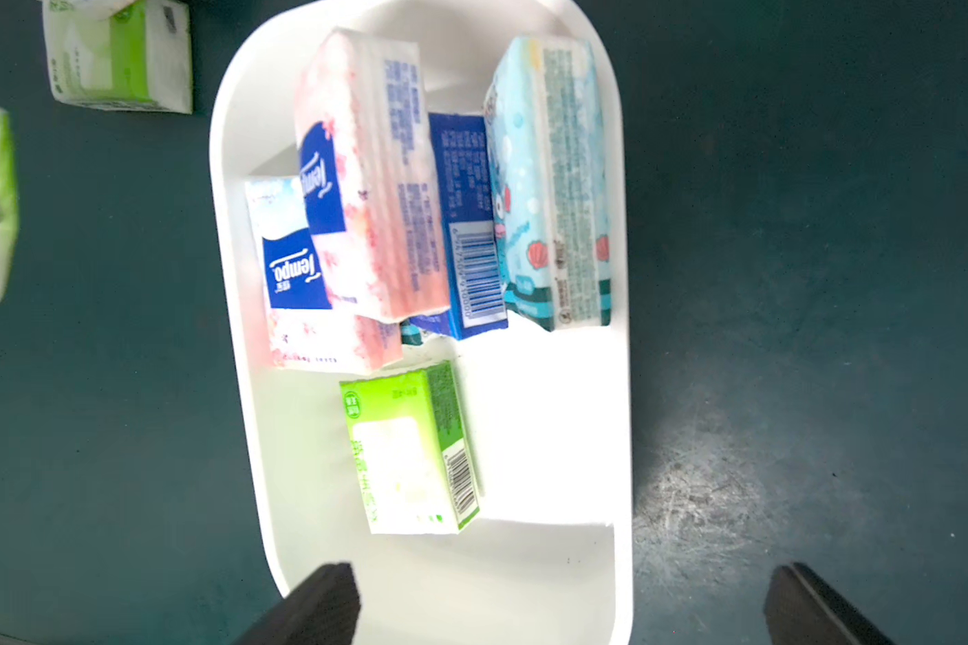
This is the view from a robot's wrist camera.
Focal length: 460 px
### Estimate the sideways and vertical offset of the teal pack seen at 544,100 from the gripper's line of sight. Answer in a sentence.
I'd say 0.6 cm to the left and 8.5 cm up.

### you're the gripper. is the light green pack seen at 402,410 less than 20 cm from your fingertips? Yes or no?
Yes.

### Tell me how far into the scene the teal pack seen at 544,100 sits, measured from the camera. Answer in a sentence.
That's 12.6 cm.

